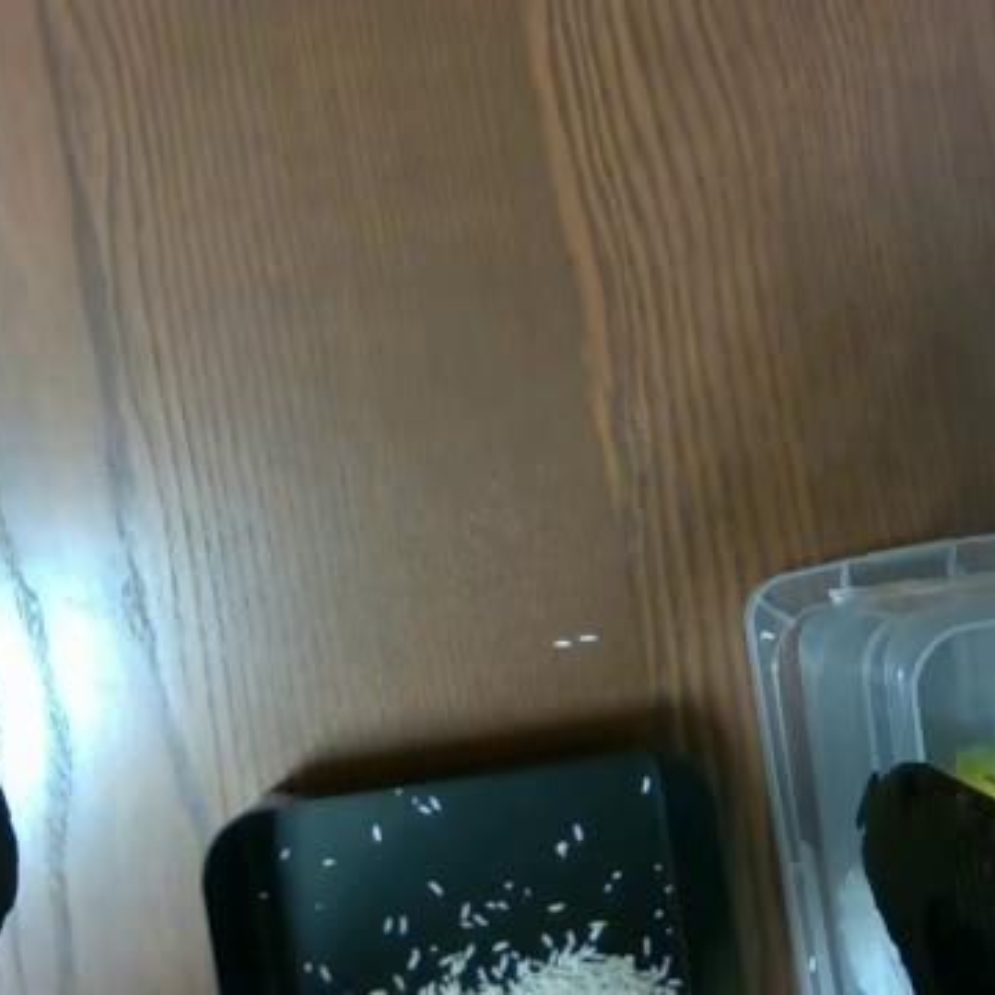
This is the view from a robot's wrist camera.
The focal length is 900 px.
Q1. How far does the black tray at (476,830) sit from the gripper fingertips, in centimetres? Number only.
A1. 28.5

